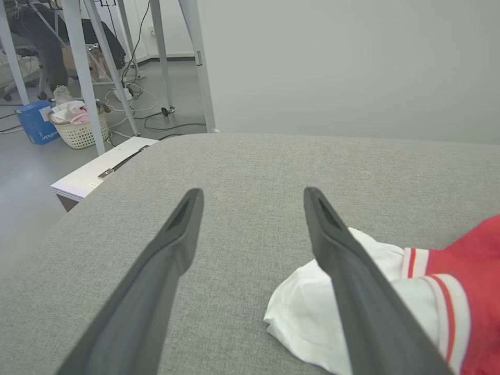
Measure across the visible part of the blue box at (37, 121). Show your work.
True size ≈ 21.4 cm
Opposite edges: (30, 103), (46, 143)
Apparent size = sqrt((46 - 30)^2 + (143 - 103)^2) = 43 px
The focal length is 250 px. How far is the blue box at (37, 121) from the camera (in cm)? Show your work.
Depth = focal length * true size / apparent size = 250 * 21.4 / 43 = 124.4 cm
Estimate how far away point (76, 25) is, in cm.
82.8
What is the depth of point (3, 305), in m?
0.218
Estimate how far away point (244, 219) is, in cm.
26.5
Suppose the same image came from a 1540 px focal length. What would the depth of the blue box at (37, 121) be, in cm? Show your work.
Depth = focal length * true size / apparent size = 1540 * 21.4 / 43 = 766.4 cm
